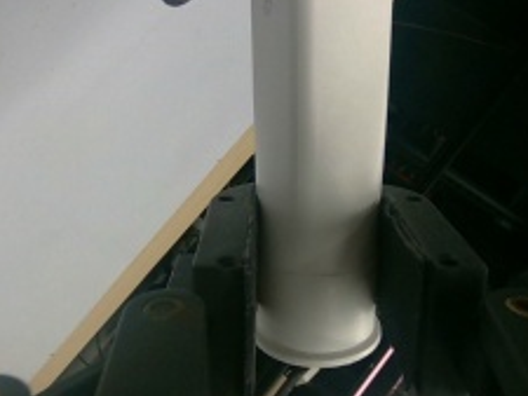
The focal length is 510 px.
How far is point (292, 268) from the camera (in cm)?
8.9
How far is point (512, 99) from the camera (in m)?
1.477
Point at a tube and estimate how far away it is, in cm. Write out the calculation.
Location: (320, 94)
Endpoints: (256, 144), (383, 144)
Size in pixels = 383 - 256 = 127 px
Real size ~ 2.1 cm
Distance = focal length * real size / size in pixels = 510 * 2.1 / 127 = 8.4 cm
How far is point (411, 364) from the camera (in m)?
0.078
